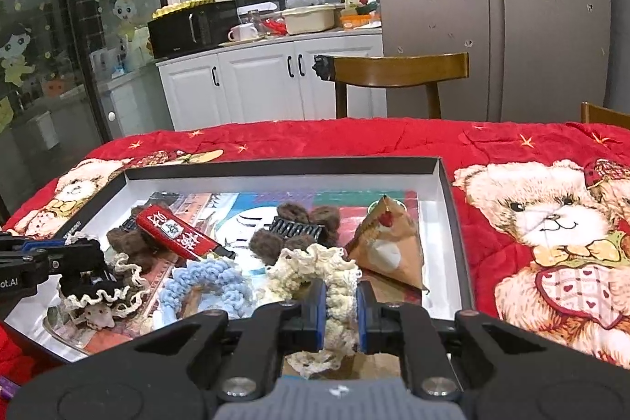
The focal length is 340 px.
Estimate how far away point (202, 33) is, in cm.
158.8
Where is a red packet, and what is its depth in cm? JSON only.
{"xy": [184, 240], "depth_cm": 22.2}
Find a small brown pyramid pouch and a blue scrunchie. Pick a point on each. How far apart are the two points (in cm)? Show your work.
Small brown pyramid pouch: at (385, 246), depth ≈ 18.9 cm
Blue scrunchie: at (218, 277), depth ≈ 19.5 cm
Offset in the image plane ≈ 10.1 cm
Depth offset = 19.5 - 18.9 = 0.6 cm
Straight-line distance = sqrt(offset in the image plane^2 + depth offset^2) = sqrt(10.1^2 + 0.6^2) = 10.1 cm
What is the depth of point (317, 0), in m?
1.505
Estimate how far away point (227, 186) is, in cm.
30.6
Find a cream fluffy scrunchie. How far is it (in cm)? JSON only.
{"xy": [296, 267], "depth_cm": 14.4}
